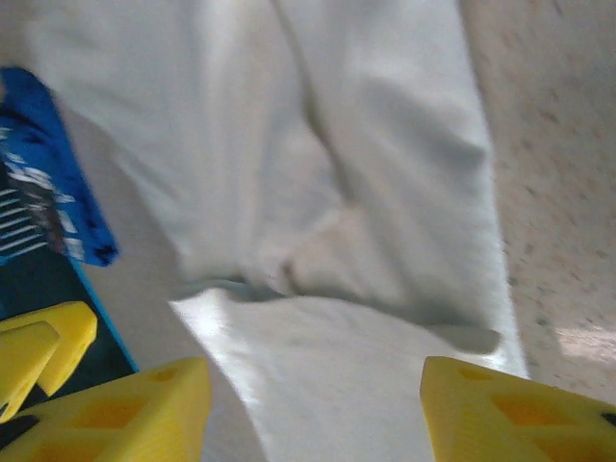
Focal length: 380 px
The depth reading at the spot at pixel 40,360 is 19.1 centimeters.
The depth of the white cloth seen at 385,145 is 14.2 centimeters.
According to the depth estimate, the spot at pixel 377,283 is 17.6 centimeters from the camera.
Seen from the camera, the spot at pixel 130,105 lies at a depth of 26.6 centimeters.
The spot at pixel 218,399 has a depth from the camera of 43.2 centimeters.
